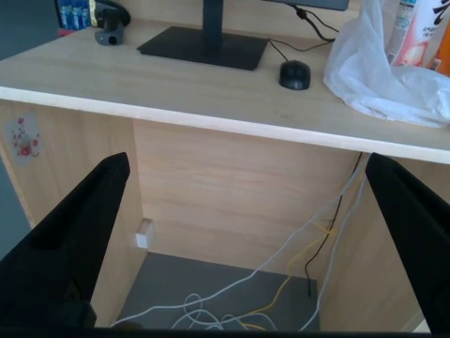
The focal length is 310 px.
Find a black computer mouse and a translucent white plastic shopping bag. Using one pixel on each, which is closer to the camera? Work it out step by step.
Black computer mouse: pixel (294, 76), depth ~ 50.7 cm
Translucent white plastic shopping bag: pixel (397, 84), depth ~ 43.1 cm
Depths: 43.1 < 50.7
Answer: translucent white plastic shopping bag
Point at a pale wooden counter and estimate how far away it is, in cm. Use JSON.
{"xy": [162, 89], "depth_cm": 45.7}
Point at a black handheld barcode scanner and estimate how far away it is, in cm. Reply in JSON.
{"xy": [111, 23], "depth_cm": 62.3}
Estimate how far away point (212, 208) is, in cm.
117.5
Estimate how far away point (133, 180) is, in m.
1.071
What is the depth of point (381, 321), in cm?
76.0
